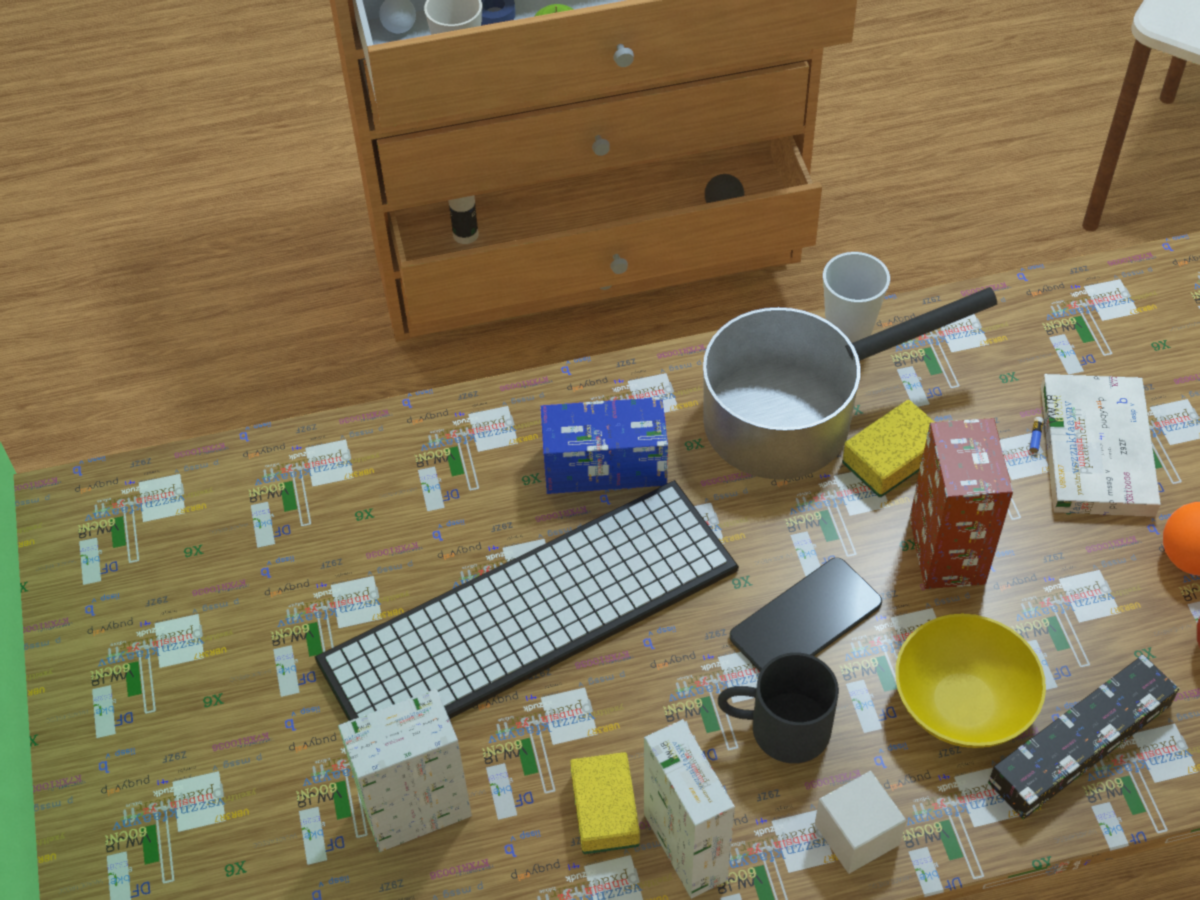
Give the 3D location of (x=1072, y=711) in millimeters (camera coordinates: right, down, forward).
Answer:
(464, 257, 1738)

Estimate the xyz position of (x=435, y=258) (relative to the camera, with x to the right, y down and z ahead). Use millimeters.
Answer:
(-254, -296, 2734)

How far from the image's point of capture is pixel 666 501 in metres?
1.92

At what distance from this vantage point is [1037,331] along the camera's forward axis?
6.792ft

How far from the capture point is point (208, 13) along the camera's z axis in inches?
140.09

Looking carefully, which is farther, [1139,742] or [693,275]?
[693,275]

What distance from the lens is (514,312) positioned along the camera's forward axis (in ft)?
9.97

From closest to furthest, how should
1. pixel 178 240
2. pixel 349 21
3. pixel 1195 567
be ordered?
pixel 1195 567 → pixel 349 21 → pixel 178 240

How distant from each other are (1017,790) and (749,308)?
150.2cm

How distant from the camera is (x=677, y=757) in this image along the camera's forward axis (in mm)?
1576

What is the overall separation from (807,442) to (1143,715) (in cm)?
44.2

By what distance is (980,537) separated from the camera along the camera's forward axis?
1.79 metres

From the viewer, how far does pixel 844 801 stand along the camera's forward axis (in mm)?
1663

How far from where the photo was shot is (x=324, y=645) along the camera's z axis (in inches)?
72.49

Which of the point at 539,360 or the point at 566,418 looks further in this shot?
the point at 539,360

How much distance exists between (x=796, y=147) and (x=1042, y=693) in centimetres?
137.7

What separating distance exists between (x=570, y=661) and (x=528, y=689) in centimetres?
5.3
